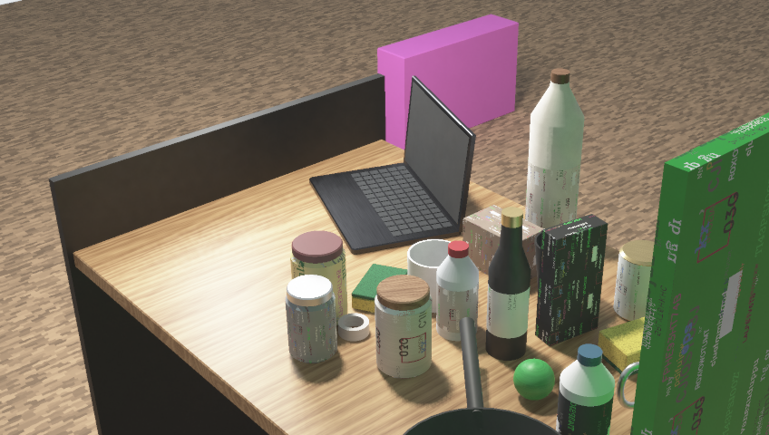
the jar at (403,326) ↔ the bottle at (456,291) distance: 0.12 meters
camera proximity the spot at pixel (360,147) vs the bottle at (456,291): the bottle at (456,291)
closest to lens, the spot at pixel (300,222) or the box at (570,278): the box at (570,278)
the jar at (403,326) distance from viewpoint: 1.42 meters
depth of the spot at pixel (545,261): 1.48 meters
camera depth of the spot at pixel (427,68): 3.64 meters
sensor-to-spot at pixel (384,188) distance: 1.97 meters
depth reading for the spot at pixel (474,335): 1.44 meters
